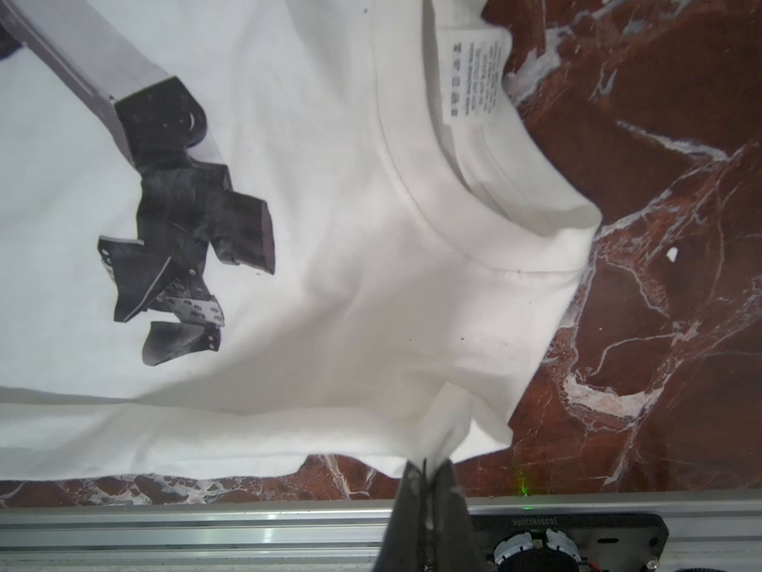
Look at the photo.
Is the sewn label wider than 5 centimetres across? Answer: No
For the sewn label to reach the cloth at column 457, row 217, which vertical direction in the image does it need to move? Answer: Down
